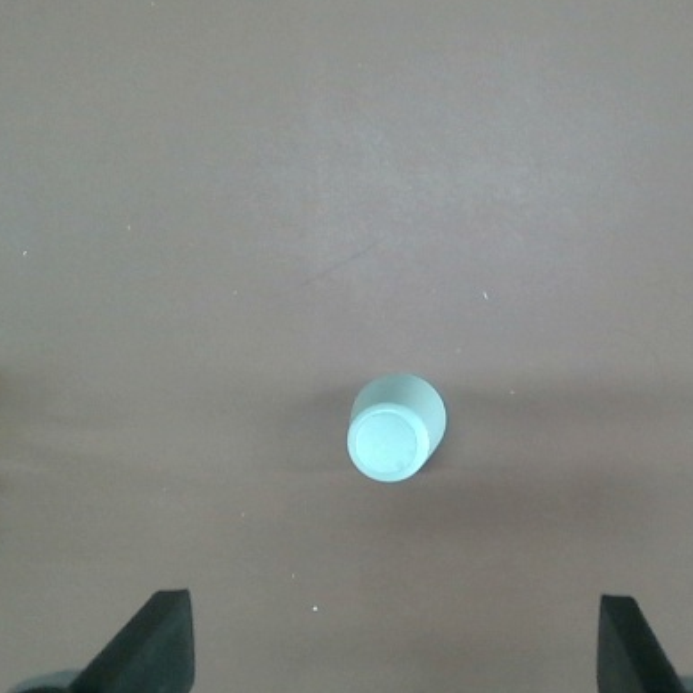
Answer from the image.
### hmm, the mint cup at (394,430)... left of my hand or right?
Left.

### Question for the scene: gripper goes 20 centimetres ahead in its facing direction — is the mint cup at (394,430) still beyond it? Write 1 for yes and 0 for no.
1

